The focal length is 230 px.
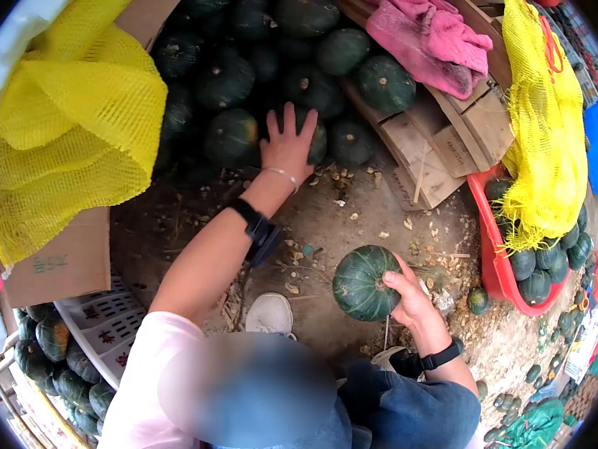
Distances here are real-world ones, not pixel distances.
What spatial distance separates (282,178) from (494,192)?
0.43 m

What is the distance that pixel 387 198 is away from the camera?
0.51 m

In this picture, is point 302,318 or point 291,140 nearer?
point 291,140

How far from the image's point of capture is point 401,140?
37.8cm

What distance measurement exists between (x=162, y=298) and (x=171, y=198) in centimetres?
34.1

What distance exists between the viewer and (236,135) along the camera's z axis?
34.3 centimetres

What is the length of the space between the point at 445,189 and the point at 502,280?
24.0cm

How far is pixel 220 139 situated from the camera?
34.6cm

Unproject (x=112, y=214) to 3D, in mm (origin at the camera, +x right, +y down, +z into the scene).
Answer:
(-455, -22, 426)

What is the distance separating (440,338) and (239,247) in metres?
0.32

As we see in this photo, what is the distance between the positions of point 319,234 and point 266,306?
0.639ft

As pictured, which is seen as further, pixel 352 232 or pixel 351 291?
pixel 352 232

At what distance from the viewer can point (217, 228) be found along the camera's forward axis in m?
0.27

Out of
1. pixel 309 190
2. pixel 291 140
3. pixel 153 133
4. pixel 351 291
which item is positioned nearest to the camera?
pixel 153 133

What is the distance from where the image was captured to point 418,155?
1.228ft

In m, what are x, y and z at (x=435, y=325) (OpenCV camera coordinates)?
(0.205, 0.151, 0.276)

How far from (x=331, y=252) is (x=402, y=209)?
19.6 cm

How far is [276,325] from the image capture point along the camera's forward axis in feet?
1.49

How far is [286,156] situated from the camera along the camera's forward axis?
1.109 ft

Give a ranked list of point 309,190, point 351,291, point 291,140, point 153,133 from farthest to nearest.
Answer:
point 309,190
point 291,140
point 351,291
point 153,133

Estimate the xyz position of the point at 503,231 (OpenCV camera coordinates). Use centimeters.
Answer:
(41.5, 1.6, 32.7)

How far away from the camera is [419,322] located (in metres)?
0.30
